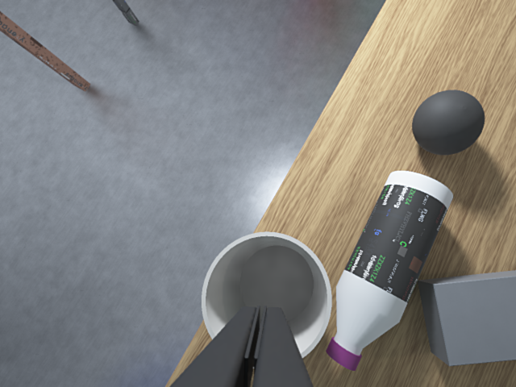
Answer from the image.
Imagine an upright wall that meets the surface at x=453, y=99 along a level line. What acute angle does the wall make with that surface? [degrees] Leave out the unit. 67
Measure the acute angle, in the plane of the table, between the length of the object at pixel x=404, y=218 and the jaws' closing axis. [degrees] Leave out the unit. 63
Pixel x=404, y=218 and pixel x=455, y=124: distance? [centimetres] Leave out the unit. 10.4
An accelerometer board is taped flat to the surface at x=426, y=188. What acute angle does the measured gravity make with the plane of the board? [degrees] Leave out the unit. 85
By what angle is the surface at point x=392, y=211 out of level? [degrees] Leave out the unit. 39
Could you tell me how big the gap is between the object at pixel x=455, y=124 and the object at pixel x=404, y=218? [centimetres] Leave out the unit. 4.2
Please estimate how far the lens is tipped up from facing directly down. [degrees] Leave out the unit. 14
